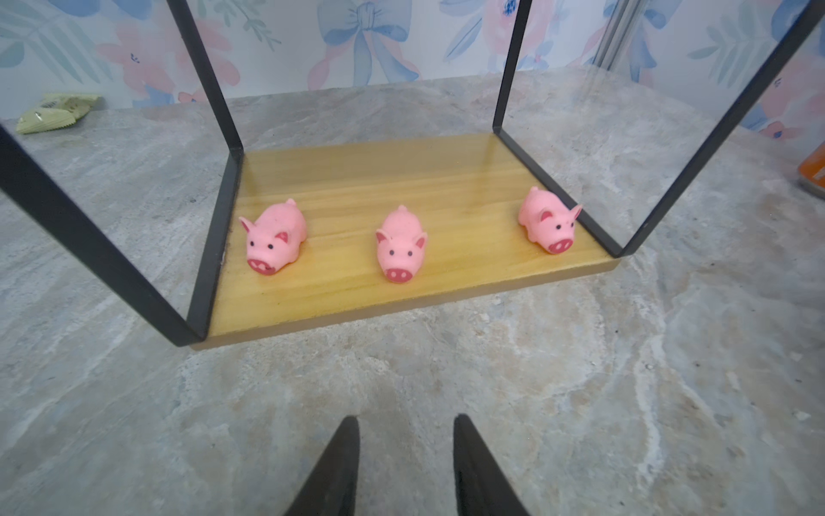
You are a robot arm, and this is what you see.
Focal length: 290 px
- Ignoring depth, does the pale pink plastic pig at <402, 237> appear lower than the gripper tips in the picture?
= no
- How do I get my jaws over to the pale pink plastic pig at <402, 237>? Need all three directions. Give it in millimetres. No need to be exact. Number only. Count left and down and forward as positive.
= +0, -21, +106
